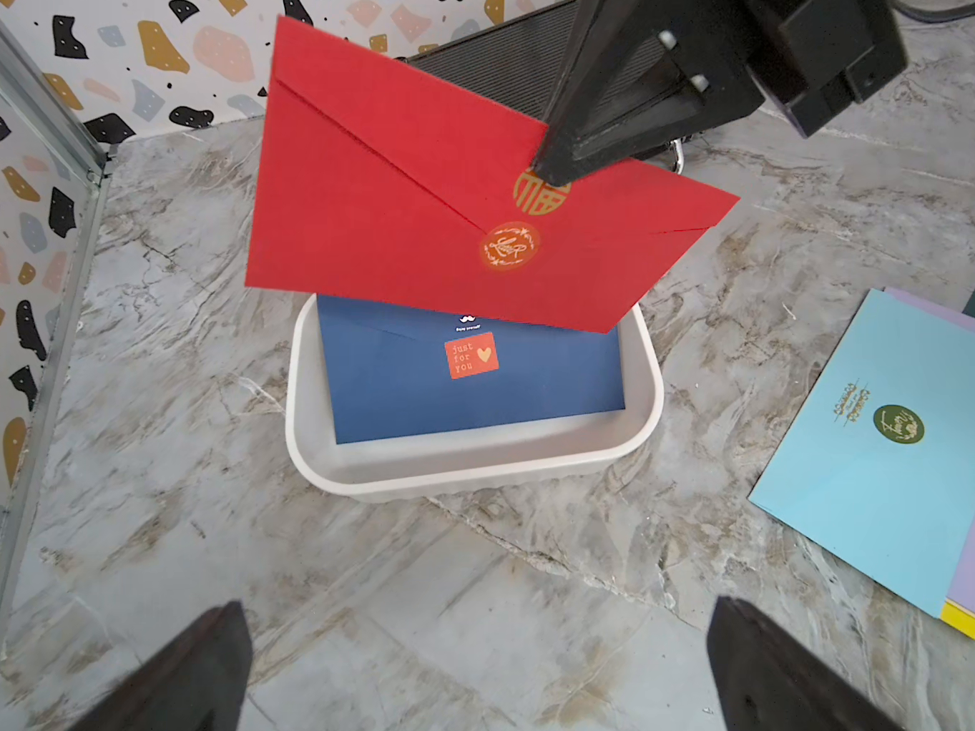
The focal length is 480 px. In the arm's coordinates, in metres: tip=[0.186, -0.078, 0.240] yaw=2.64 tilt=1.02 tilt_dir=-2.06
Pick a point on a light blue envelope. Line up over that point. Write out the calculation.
Light blue envelope: pixel (876, 473)
Going straight down, the gripper lands at: (486, 656)
Error right in the picture ≈ 0.273 m
Error up in the picture ≈ 0.102 m
Picture right, in the arm's axes = (cos(yaw), sin(yaw)) = (cos(2.64), sin(2.64)) = (-0.877, 0.481)
Picture up, in the arm's axes = (-sin(yaw), cos(yaw)) = (-0.481, -0.877)
Move = error right · picture right + error up · picture up = 0.273 · (-0.877, 0.481) + 0.102 · (-0.481, -0.877) = (-0.288, 0.042) m
Goal = tip + move = (0.186, -0.078) + (-0.288, 0.042) = (-0.102, -0.036) m
Length of the move = √((-0.288)² + 0.042²) = 0.291 m
Lined up before the move (within 0.02 m)? 0.291 ≥ 0.02, so no
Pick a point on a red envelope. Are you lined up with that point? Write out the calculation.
Red envelope: pixel (404, 207)
Going straight down, the gripper lands at: (486, 656)
Error right in the picture ≈ -0.031 m
Error up in the picture ≈ 0.146 m
Picture right, in the arm's axes = (cos(yaw), sin(yaw)) = (cos(2.64), sin(2.64)) = (-0.877, 0.481)
Picture up, in the arm's axes = (-sin(yaw), cos(yaw)) = (-0.481, -0.877)
Move = error right · picture right + error up · picture up = -0.031 · (-0.877, 0.481) + 0.146 · (-0.481, -0.877) = (-0.043, -0.143) m
Goal = tip + move = (0.186, -0.078) + (-0.043, -0.143) = (0.143, -0.221) m
Length of the move = √((-0.043)² + (-0.143)²) = 0.149 m
Lined up (within 0.02 m)? 0.149 ≥ 0.02, so no
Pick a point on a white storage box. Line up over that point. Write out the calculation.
White storage box: pixel (466, 452)
Going straight down, the gripper lands at: (486, 656)
Error right in the picture ≈ -0.013 m
Error up in the picture ≈ 0.122 m
Picture right, in the arm's axes = (cos(yaw), sin(yaw)) = (cos(2.64), sin(2.64)) = (-0.877, 0.481)
Picture up, in the arm's axes = (-sin(yaw), cos(yaw)) = (-0.481, -0.877)
Move = error right · picture right + error up · picture up = -0.013 · (-0.877, 0.481) + 0.122 · (-0.481, -0.877) = (-0.047, -0.113) m
Goal = tip + move = (0.186, -0.078) + (-0.047, -0.113) = (0.139, -0.191) m
Length of the move = √((-0.047)² + (-0.113)²) = 0.122 m
Lined up before the move (within 0.02 m)? 0.122 ≥ 0.02, so no
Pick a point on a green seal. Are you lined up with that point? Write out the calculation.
Green seal: pixel (900, 425)
Going straight down, the gripper lands at: (486, 656)
Error right in the picture ≈ 0.305 m
Error up in the picture ≈ 0.136 m
Picture right, in the arm's axes = (cos(yaw), sin(yaw)) = (cos(2.64), sin(2.64)) = (-0.877, 0.481)
Picture up, in the arm's axes = (-sin(yaw), cos(yaw)) = (-0.481, -0.877)
Move = error right · picture right + error up · picture up = 0.305 · (-0.877, 0.481) + 0.136 · (-0.481, -0.877) = (-0.333, 0.027) m
Goal = tip + move = (0.186, -0.078) + (-0.333, 0.027) = (-0.147, -0.051) m
Length of the move = √((-0.333)² + 0.027²) = 0.334 m
Lined up (within 0.02 m)? 0.334 ≥ 0.02, so no
